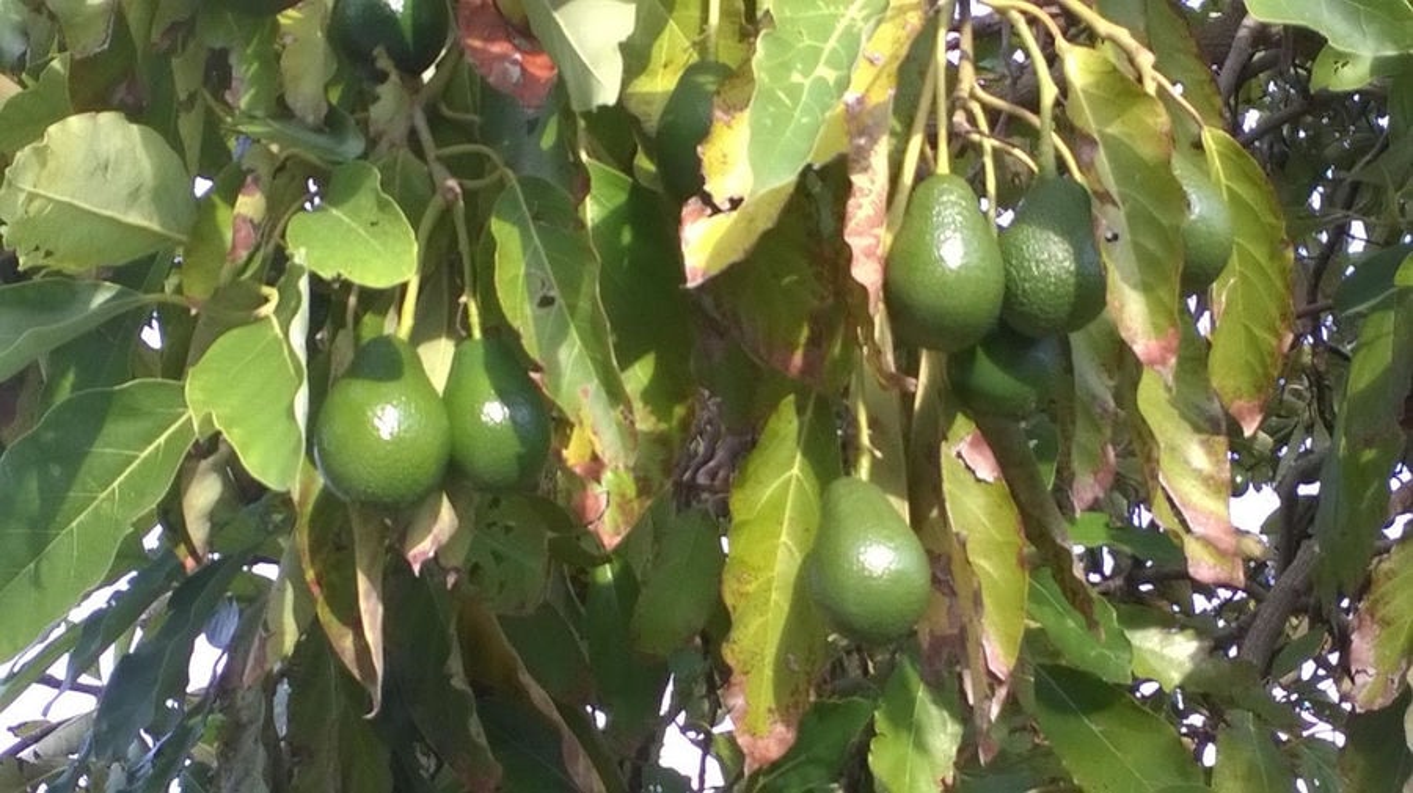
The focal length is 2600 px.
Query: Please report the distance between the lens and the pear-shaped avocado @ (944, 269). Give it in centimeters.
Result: 136.8cm
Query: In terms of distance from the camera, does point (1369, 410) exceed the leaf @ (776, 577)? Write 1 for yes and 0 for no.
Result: 1
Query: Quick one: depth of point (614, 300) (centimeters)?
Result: 150.3cm
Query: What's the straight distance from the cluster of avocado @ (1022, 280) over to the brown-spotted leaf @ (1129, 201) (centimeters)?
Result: 7.7cm
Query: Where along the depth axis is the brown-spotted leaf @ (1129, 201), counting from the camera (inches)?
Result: 56.5in
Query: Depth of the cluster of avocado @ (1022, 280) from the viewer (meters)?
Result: 1.420m
